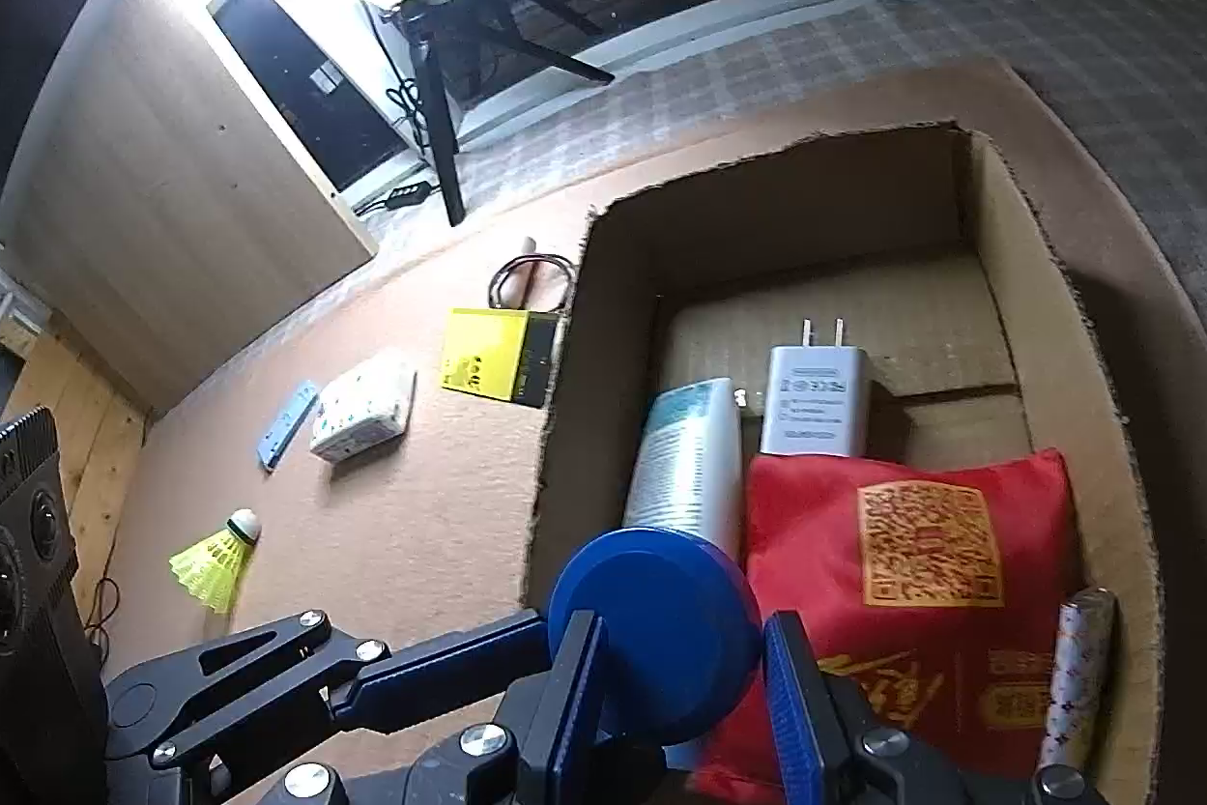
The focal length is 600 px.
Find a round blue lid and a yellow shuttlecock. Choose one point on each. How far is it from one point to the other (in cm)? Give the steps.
Round blue lid: at (676, 608), depth: about 12.1 cm
Yellow shuttlecock: at (209, 569), depth: about 33.4 cm
Difference in the image plane: about 35.0 cm
Depth difference = 33.4 - 12.1 = 21.3 cm
Total distance = sqrt(difference in the image plane^2 + depth difference^2) = sqrt(35.0^2 + 21.3^2) = 41.0 cm
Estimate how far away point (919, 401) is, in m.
0.212
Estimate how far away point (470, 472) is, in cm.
29.9
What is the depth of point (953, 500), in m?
0.148
